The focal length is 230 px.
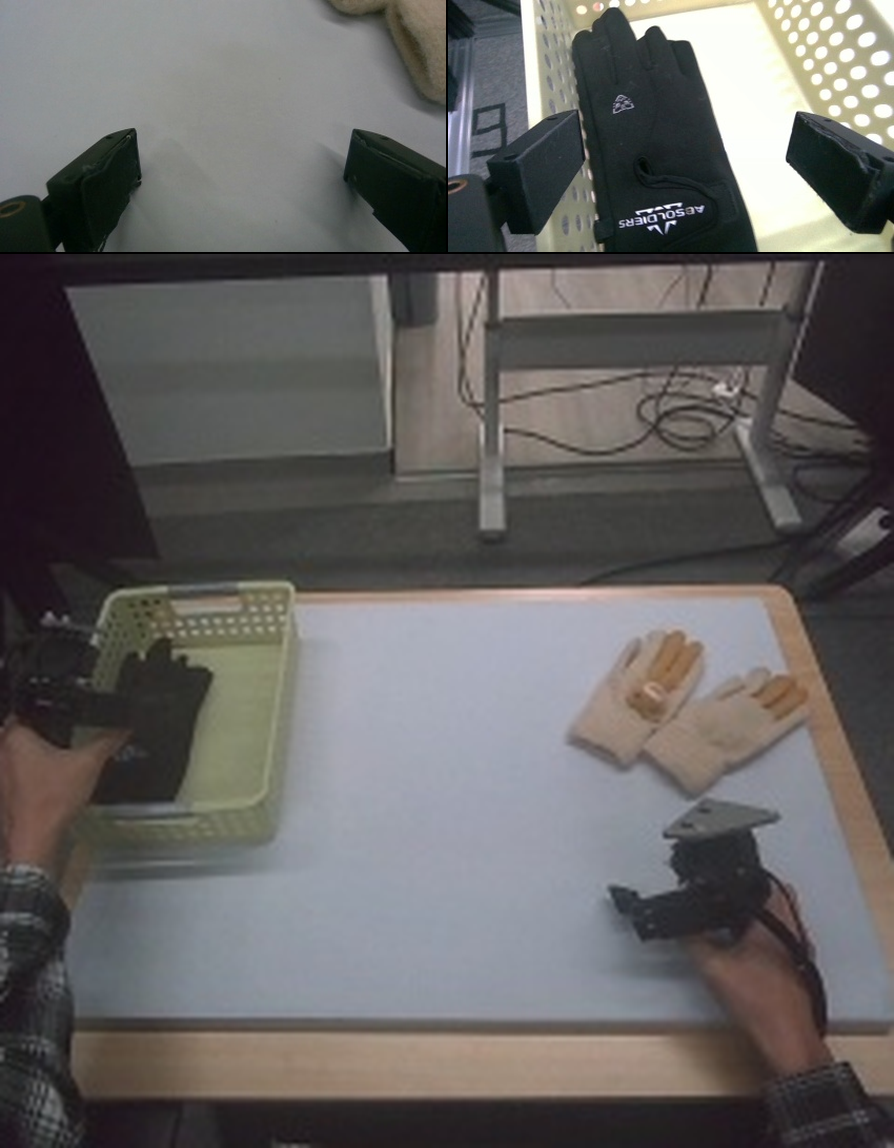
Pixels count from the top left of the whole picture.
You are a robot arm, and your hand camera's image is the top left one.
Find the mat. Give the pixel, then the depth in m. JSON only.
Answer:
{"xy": [221, 79], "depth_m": 0.124}

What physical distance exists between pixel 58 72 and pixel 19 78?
2.0 centimetres

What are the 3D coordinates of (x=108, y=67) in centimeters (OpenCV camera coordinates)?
(-6.4, -3.3, 12.8)

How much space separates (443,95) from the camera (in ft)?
0.345

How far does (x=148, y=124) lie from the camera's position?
0.364ft

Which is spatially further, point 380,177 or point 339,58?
point 339,58

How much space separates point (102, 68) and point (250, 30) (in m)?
0.090

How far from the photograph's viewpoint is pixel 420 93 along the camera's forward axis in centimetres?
12.0

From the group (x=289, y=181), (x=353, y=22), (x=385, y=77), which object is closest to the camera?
(x=289, y=181)

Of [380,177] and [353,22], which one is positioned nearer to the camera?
[380,177]

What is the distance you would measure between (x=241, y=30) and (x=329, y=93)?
65 millimetres

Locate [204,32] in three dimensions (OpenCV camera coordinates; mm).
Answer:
(-11, -57, 140)

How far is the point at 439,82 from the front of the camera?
104 mm

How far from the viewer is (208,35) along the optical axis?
0.139 m

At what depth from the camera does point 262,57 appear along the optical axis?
5.16 inches

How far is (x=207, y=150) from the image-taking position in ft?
0.343

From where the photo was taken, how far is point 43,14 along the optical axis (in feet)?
0.487
